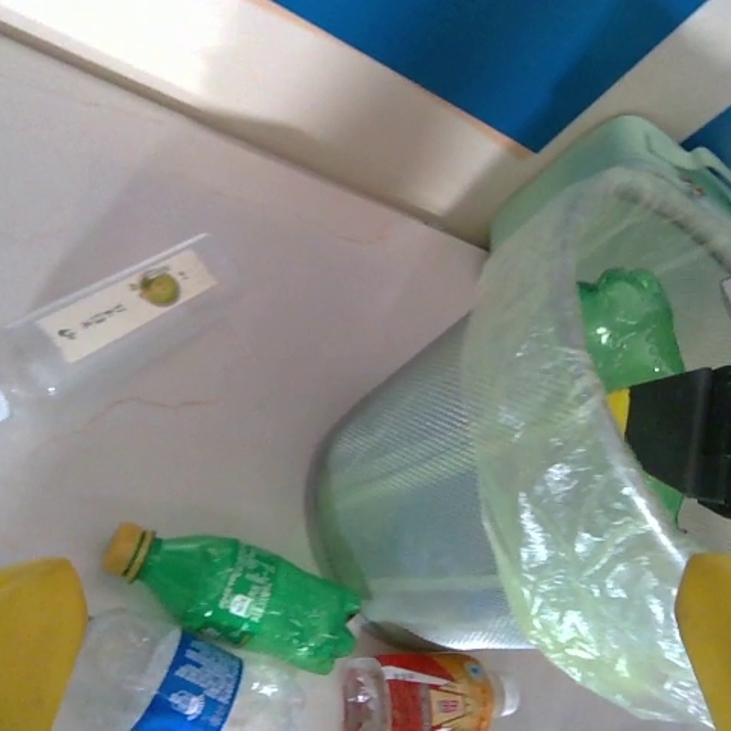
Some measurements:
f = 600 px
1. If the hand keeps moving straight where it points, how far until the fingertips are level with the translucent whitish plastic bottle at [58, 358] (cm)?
roughly 24.6 cm
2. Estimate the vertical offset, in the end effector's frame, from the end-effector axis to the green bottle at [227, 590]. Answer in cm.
down: 19.5 cm
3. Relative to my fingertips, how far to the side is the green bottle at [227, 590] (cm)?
left: 8.5 cm
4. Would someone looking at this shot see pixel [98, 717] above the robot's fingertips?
no
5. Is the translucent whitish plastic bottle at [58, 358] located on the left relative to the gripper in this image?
yes
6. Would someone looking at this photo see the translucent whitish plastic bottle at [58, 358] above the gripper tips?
yes
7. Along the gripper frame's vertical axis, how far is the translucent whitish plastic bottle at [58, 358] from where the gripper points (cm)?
down: 7.6 cm
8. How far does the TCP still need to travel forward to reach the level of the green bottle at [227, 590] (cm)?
roughly 18.4 cm
